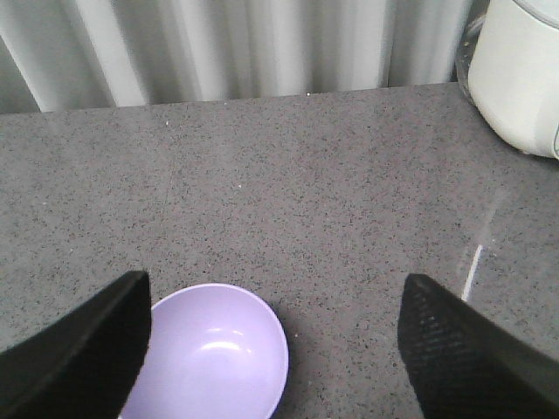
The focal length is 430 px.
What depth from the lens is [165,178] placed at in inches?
22.50

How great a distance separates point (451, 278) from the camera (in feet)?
1.43

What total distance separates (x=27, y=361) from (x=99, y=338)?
0.59 inches

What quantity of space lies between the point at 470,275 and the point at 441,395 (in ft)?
1.24

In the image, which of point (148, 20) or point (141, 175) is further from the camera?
point (148, 20)

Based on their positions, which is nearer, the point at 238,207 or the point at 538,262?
the point at 538,262

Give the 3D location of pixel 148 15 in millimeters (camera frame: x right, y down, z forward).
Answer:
(-186, -257, 623)

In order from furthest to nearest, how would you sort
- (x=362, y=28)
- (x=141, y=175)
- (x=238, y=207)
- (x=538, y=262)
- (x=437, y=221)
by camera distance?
(x=362, y=28)
(x=141, y=175)
(x=238, y=207)
(x=437, y=221)
(x=538, y=262)

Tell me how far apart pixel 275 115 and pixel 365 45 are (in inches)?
6.53

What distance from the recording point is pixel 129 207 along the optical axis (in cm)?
54.0

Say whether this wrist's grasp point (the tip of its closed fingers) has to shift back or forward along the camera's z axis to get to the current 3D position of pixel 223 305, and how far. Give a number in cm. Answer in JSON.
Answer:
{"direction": "forward", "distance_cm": 26.4}

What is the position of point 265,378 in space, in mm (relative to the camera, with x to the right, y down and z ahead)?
(-12, 147, 351)

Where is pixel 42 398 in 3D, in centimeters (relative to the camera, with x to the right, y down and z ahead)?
(-3.6, 3.1, 6.6)

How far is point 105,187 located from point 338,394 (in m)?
0.39

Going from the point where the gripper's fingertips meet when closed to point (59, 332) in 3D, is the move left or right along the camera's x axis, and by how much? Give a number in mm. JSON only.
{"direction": "left", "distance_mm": 42}

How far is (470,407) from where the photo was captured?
8.3cm

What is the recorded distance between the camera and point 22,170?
60.6 centimetres

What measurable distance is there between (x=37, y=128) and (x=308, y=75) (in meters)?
0.42

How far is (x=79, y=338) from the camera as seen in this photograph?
82 mm

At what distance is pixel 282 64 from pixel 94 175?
0.31m

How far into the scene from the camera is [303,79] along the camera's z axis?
0.68 meters

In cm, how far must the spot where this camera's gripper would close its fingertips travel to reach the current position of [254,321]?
26.5

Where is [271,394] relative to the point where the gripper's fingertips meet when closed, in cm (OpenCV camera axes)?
(-0.7, 11.9, 20.6)

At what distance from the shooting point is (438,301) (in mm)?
100

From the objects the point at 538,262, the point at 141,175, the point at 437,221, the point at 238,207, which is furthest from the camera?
the point at 141,175

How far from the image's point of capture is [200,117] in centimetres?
66.0
